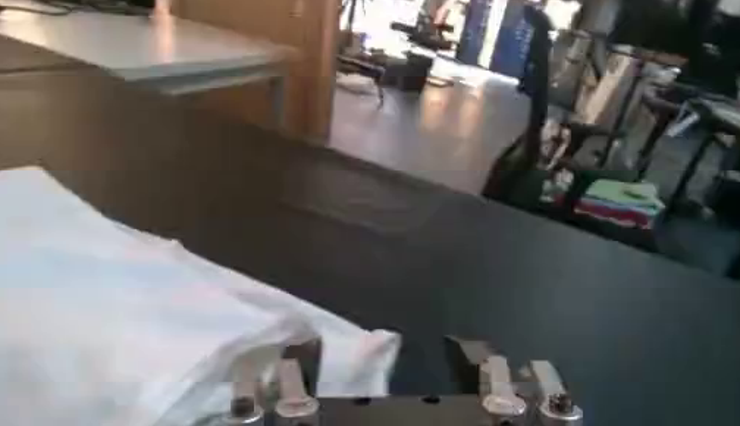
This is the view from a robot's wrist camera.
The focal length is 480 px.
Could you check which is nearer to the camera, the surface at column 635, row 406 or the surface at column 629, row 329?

Of the surface at column 635, row 406 and the surface at column 629, row 329, nearest the camera position is the surface at column 635, row 406.

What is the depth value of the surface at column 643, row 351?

The camera depth at the surface at column 643, row 351 is 32.9 centimetres.

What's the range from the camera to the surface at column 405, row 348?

The surface at column 405, row 348 appears at a camera distance of 28.7 centimetres.

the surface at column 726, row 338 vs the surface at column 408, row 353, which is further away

Comparing the surface at column 408, row 353 and the surface at column 726, row 338, the more distant object is the surface at column 726, row 338.

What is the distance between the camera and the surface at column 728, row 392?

The camera depth at the surface at column 728, row 392 is 30.6 centimetres.

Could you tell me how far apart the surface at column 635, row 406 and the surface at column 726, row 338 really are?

A straight line from the surface at column 635, row 406 to the surface at column 726, row 338 would be 14.2 centimetres long.

